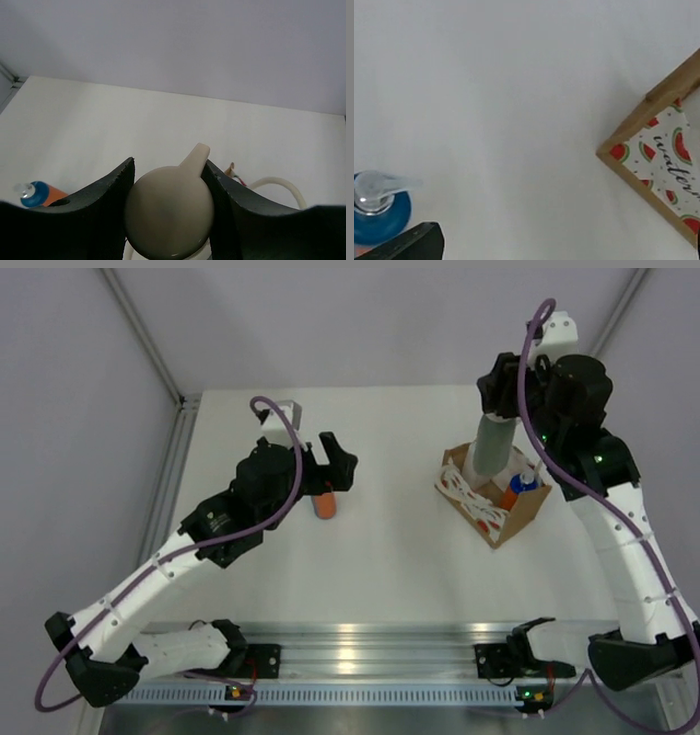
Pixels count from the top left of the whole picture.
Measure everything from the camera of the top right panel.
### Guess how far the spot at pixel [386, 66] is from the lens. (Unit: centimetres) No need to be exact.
53 centimetres

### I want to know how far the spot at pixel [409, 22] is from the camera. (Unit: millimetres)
564 millimetres

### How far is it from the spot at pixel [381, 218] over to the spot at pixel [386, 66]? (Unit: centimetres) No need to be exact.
26 centimetres

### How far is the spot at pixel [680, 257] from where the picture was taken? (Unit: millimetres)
530 millimetres

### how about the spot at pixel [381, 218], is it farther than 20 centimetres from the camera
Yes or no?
yes

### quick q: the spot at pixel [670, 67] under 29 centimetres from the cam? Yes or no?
no

